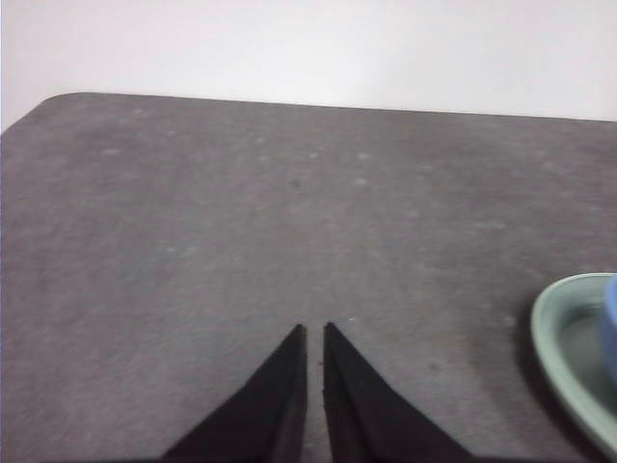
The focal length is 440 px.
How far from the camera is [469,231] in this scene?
1.416 ft

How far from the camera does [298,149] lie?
0.566m

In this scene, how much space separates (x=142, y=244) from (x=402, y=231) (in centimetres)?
23.5

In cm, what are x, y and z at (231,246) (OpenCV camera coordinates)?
(-7.2, 1.2, 37.7)

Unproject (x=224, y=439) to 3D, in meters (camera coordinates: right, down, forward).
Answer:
(-0.015, 0.034, 0.071)

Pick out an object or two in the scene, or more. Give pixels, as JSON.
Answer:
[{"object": "bowl", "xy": [609, 327]}]

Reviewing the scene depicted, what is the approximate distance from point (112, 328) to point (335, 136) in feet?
1.352

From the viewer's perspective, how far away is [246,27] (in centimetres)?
63.9

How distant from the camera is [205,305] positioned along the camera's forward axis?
0.314 m

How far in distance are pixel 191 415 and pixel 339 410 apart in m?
0.180

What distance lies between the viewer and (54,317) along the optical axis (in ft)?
0.957

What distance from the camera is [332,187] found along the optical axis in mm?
484

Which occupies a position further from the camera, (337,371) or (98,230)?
(98,230)

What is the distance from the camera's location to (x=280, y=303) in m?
0.323

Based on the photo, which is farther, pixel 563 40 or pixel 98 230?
pixel 563 40

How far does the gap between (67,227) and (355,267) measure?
249 mm

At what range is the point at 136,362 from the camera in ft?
0.881
